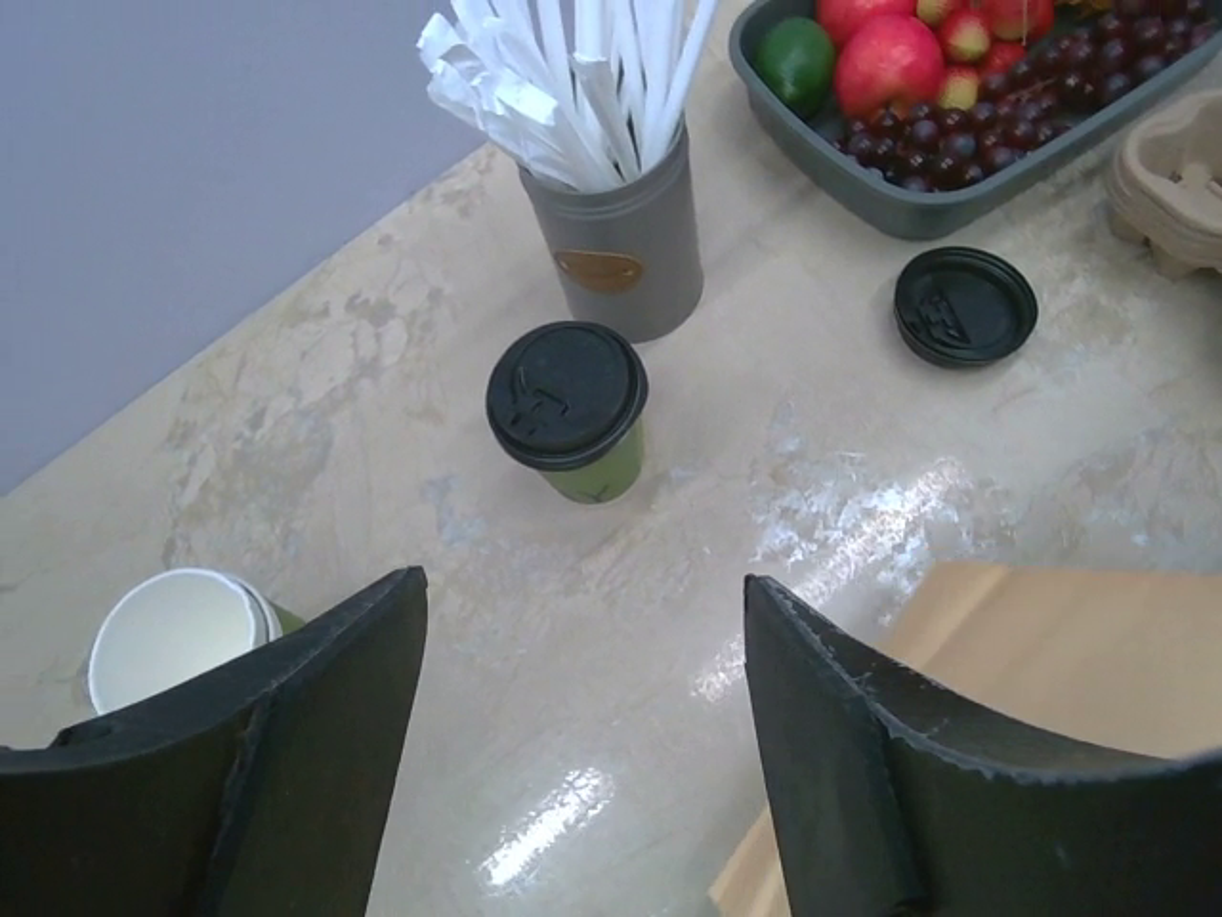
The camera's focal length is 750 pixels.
How much is the width of the black lid at pixel 569,386? No need to be exact. Answer: 0.09 meters.
How far is the black lid at pixel 569,386 to the fruit tray at pixel 898,211? No need to be exact. Answer: 0.27 meters.
Estimate the camera's range to the fruit tray at pixel 898,211. No need to be exact. Answer: 0.51 meters.
